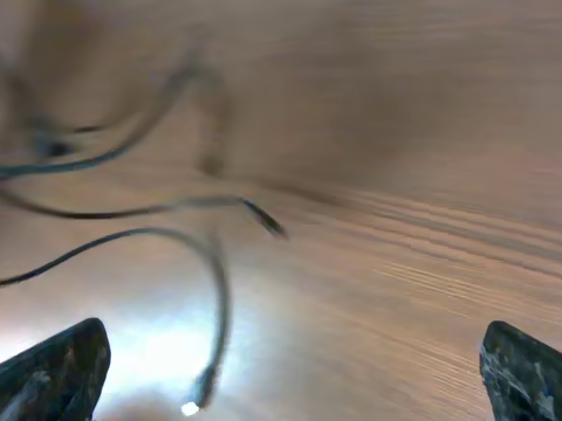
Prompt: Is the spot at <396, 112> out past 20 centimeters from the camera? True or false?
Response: true

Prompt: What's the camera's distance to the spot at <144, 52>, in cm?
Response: 55.1 centimeters or so.

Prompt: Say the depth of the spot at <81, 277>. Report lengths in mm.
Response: I'd say 540 millimeters.

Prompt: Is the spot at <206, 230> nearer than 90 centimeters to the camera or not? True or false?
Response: true

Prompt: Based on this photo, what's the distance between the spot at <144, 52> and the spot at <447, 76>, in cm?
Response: Roughly 43.6 centimeters.

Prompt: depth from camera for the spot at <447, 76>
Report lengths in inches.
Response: 11.4 inches, roughly.

